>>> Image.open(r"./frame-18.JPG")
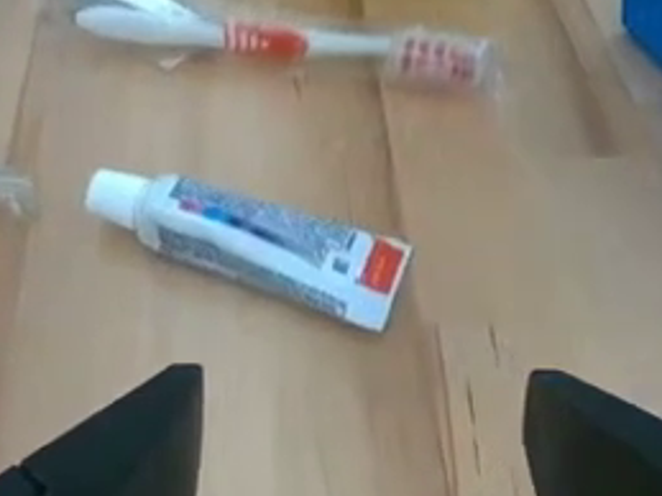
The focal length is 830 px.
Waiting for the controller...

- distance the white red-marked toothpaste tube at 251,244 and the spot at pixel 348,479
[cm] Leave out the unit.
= 7.5
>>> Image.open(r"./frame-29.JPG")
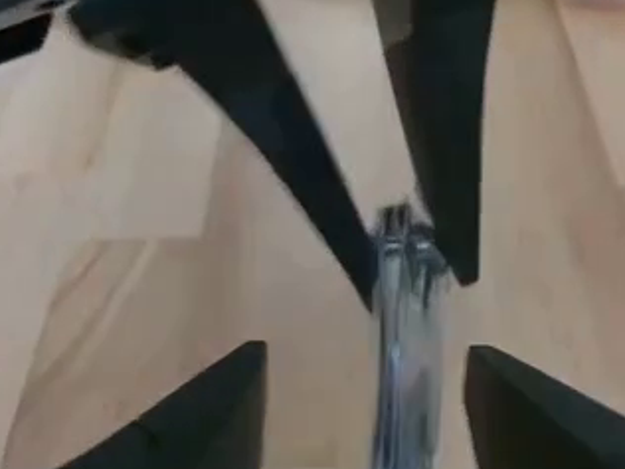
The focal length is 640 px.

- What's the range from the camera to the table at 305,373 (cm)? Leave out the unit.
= 18.0
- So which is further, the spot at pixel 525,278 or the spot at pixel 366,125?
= spot at pixel 366,125
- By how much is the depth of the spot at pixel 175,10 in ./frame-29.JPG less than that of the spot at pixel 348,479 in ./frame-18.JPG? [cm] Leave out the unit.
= 11.8
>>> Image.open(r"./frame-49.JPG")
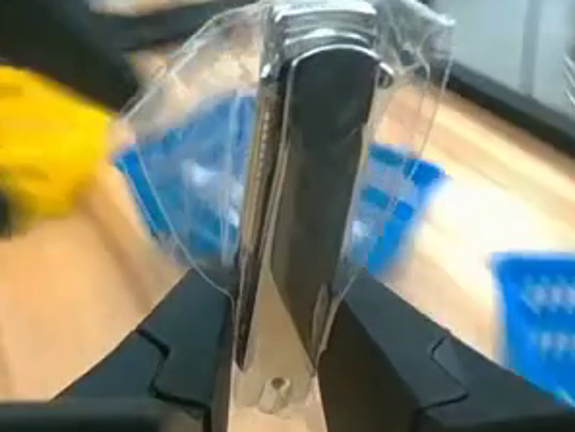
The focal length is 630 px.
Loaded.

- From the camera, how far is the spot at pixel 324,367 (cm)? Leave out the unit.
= 9.3
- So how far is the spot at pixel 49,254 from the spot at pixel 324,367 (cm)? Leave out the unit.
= 31.2
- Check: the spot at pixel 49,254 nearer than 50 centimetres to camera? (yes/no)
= Yes
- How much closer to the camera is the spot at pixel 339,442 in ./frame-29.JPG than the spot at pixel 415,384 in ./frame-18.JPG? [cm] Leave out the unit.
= 7.2
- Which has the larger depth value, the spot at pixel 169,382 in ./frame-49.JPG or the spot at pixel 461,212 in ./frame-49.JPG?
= spot at pixel 461,212 in ./frame-49.JPG
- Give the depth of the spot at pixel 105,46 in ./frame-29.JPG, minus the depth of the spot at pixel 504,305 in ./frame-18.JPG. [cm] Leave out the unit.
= -14.5
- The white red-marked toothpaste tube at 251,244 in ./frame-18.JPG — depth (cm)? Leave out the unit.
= 25.2
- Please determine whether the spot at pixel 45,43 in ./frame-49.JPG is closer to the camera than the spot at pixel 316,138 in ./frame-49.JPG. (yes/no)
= No
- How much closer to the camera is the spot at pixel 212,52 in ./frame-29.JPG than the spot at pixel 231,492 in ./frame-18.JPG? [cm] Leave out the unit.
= 11.0
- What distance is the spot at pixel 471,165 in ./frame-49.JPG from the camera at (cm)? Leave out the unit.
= 45.1
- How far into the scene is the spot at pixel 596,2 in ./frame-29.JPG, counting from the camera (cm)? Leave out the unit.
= 27.4
